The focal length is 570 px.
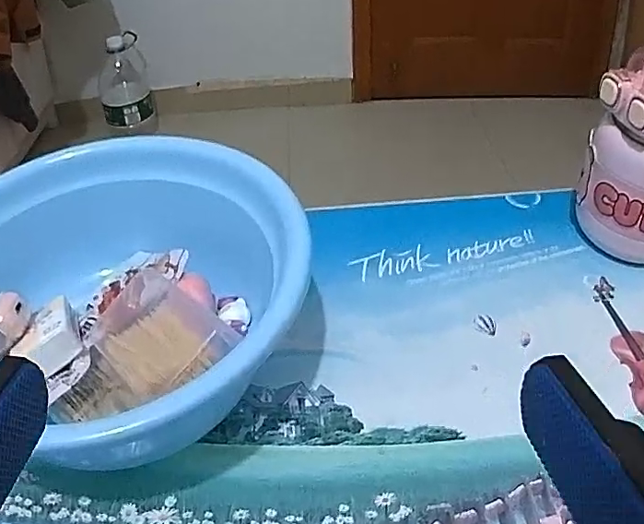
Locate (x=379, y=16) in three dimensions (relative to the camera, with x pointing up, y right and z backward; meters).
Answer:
(0.737, 0.182, -1.598)

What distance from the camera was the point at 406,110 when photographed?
1761 millimetres

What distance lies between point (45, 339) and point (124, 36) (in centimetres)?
145.2

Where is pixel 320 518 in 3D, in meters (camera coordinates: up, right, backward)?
(-0.137, 0.001, -0.281)

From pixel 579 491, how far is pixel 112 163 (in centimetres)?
38.3

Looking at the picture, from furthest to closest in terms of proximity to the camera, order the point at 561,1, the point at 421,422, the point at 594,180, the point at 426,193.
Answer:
the point at 561,1, the point at 426,193, the point at 594,180, the point at 421,422

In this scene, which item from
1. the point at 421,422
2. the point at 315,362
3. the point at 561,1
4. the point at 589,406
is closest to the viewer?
the point at 589,406

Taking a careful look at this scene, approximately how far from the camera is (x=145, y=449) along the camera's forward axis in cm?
25.4

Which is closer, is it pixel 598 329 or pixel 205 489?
pixel 205 489

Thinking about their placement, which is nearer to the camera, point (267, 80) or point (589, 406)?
point (589, 406)

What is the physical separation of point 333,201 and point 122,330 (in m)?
1.111

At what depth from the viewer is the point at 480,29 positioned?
163.4 centimetres

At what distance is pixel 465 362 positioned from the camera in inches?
14.15

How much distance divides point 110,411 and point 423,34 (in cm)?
161.7

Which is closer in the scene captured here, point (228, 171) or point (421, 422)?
point (421, 422)

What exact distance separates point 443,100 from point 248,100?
0.648 m

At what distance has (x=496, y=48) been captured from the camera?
1.677 m

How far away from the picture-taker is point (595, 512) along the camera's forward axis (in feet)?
0.263

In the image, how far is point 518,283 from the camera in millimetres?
414

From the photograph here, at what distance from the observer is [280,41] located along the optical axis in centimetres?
165.7

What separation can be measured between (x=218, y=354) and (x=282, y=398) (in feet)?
0.175

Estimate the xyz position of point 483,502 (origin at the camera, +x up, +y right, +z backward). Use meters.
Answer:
(-0.133, 0.089, -0.283)

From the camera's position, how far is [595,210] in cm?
41.7
